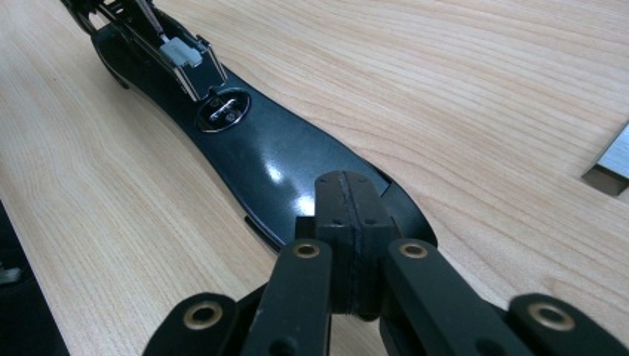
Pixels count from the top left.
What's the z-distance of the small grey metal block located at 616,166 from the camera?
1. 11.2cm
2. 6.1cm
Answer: 1.
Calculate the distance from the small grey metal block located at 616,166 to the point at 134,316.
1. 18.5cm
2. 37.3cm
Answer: 1.
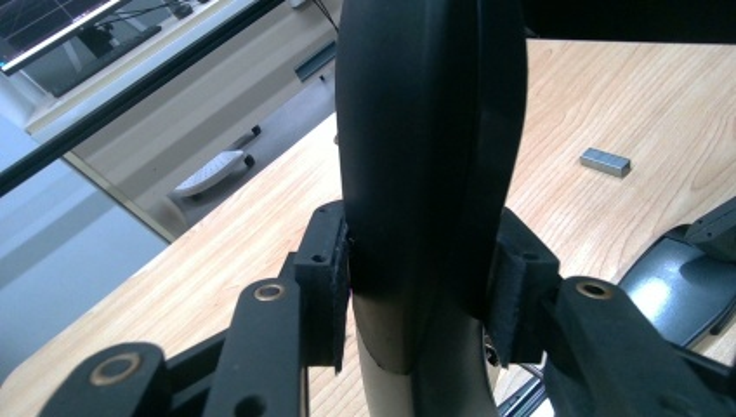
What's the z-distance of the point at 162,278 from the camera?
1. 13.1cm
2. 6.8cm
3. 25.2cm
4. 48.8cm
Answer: 4.
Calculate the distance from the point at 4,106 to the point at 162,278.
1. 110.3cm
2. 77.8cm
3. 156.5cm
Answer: 1.
